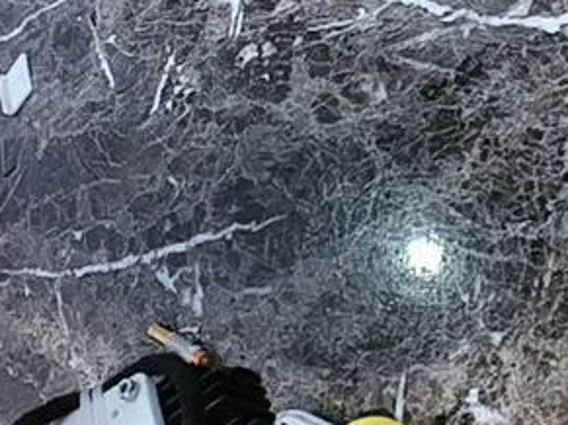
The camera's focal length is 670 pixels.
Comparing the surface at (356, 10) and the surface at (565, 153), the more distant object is the surface at (356, 10).
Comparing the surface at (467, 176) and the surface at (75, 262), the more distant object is the surface at (75, 262).
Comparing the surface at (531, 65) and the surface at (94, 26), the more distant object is the surface at (94, 26).
